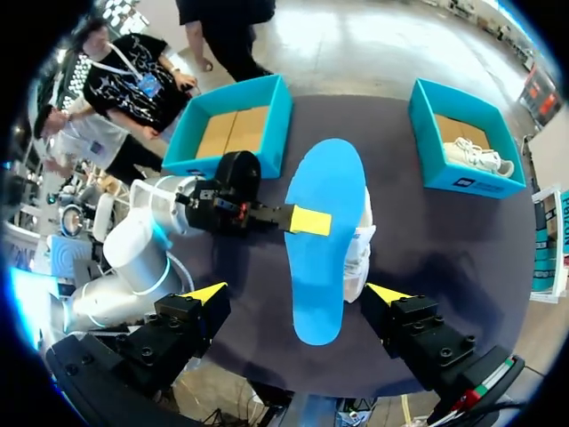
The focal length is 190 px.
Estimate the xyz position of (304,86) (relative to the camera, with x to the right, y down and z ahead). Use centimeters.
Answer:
(7.7, -137.0, 159.4)

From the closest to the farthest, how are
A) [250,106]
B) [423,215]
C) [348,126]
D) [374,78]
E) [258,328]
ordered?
[423,215] → [258,328] → [348,126] → [250,106] → [374,78]

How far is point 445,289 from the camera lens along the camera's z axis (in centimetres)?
35.9

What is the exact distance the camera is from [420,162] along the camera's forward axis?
43.0 cm

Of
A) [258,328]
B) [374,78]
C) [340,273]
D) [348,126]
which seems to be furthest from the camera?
[374,78]

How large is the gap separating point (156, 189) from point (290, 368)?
548mm

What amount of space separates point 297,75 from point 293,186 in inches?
83.94

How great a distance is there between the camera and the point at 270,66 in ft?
5.865

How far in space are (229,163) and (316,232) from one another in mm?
131

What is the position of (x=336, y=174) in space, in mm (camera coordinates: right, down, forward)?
(45, -50, 205)

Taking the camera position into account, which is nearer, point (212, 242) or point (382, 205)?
point (382, 205)

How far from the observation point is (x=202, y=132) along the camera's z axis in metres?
0.624

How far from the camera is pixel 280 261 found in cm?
47.6

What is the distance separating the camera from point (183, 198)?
7.46 inches

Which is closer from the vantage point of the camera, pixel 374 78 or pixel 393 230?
pixel 393 230

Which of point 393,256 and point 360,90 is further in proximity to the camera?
point 360,90

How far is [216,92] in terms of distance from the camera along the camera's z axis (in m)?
0.500

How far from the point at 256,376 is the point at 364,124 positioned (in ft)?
2.799

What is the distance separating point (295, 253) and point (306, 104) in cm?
55.6

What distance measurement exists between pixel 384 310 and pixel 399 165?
481 mm

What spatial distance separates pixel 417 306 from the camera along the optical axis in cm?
6.6

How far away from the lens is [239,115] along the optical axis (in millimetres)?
604

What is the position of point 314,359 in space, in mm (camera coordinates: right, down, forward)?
(47, 384, 403)
